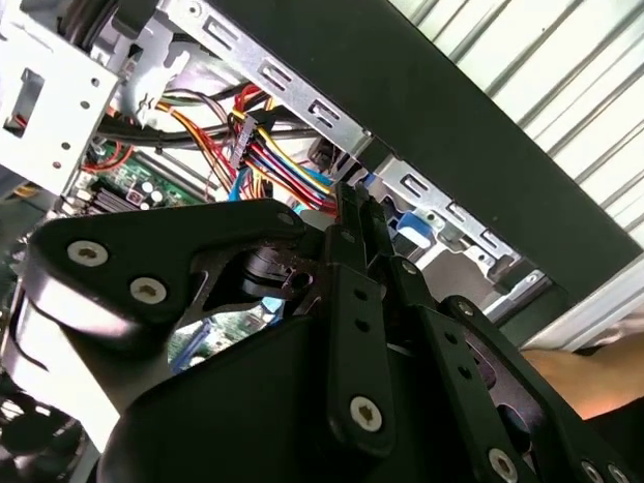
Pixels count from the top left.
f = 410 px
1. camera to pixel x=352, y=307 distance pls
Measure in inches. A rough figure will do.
Close to 3 inches.
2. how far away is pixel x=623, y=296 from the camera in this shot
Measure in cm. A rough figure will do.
Its depth is about 42 centimetres.
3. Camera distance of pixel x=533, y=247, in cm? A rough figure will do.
Around 18 centimetres.
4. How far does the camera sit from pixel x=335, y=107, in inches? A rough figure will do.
It's roughly 6 inches from the lens.
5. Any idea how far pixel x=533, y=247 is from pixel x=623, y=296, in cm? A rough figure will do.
My estimate is 33 centimetres.
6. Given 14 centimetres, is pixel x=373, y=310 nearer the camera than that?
Yes
